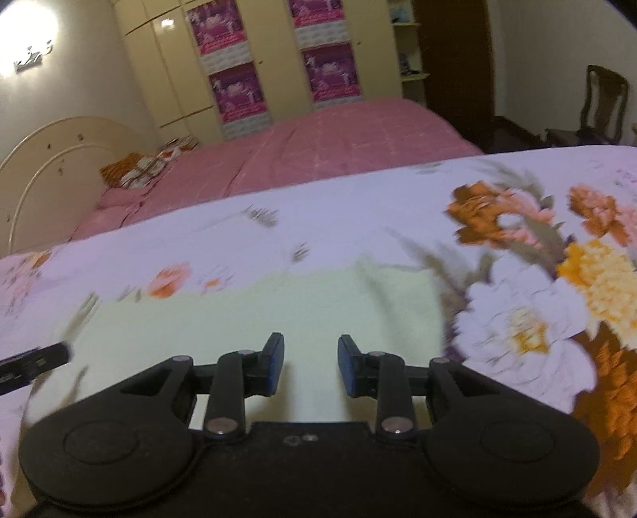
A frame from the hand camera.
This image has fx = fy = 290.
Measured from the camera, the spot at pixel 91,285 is 33.8 cm away.
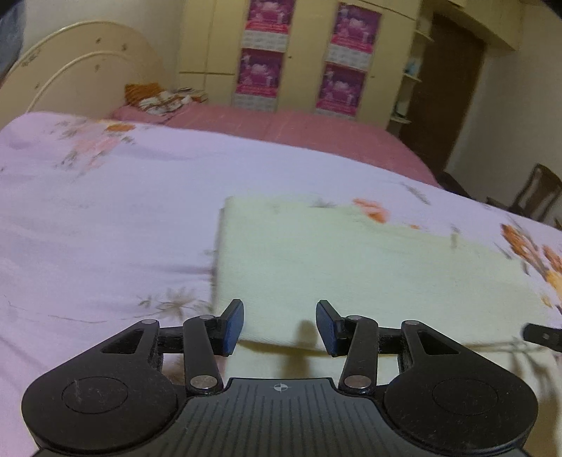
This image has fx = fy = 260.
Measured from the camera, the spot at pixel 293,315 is 17.5 cm away.
